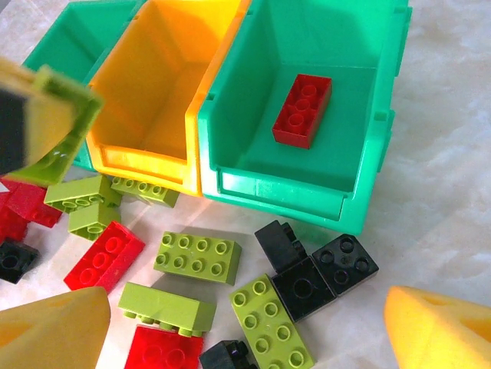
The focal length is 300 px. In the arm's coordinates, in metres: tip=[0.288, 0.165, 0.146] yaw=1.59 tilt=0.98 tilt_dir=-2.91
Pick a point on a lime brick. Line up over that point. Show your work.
Lime brick: at (277, 345)
Where the gripper would land: (301, 326)
Gap right in the image ~ -0.015 m
Gap up in the image ~ -0.011 m
Image right, in the arm's axes = (cos(yaw), sin(yaw)) = (cos(1.59), sin(1.59)) = (-0.019, 1.000)
Image up, in the arm's axes = (-sin(yaw), cos(yaw)) = (-1.000, -0.019)
Move = gap right * image right + gap up * image up = -0.015 * (-0.019, 1.000) + (-0.011) * (-1.000, -0.019) = (0.011, -0.015) m
Target = tip + move = (0.288, 0.165) + (0.011, -0.015) = (0.299, 0.150) m
Length of the move = sqrt(0.011**2 + (-0.015)**2) = 0.019 m
Lined up before the move (within 0.02 m)? 0.019 < 0.02, so yes
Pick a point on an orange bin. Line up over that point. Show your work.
Orange bin: at (154, 80)
Where the gripper would land: (301, 326)
Gap right in the image ~ -0.129 m
Gap up in the image ~ 0.240 m
Image right, in the arm's axes = (cos(yaw), sin(yaw)) = (cos(1.59), sin(1.59)) = (-0.019, 1.000)
Image up, in the arm's axes = (-sin(yaw), cos(yaw)) = (-1.000, -0.019)
Move = gap right * image right + gap up * image up = -0.129 * (-0.019, 1.000) + 0.240 * (-1.000, -0.019) = (-0.238, -0.134) m
Target = tip + move = (0.288, 0.165) + (-0.238, -0.134) = (0.050, 0.031) m
Length of the move = sqrt((-0.238)**2 + (-0.134)**2) = 0.273 m
Lined up before the move (within 0.02 m)? 0.273 >= 0.02, so no
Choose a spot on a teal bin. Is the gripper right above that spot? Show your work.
Teal bin: at (348, 41)
Where the gripper would land: (301, 326)
Gap right in the image ~ 0.066 m
Gap up in the image ~ 0.225 m
Image right, in the arm's axes = (cos(yaw), sin(yaw)) = (cos(1.59), sin(1.59)) = (-0.019, 1.000)
Image up, in the arm's axes = (-sin(yaw), cos(yaw)) = (-1.000, -0.019)
Move = gap right * image right + gap up * image up = 0.066 * (-0.019, 1.000) + 0.225 * (-1.000, -0.019) = (-0.226, 0.062) m
Target = tip + move = (0.288, 0.165) + (-0.226, 0.062) = (0.062, 0.227) m
Length of the move = sqrt((-0.226)**2 + 0.062**2) = 0.234 m
Lined up (within 0.02 m)? 0.234 >= 0.02, so no
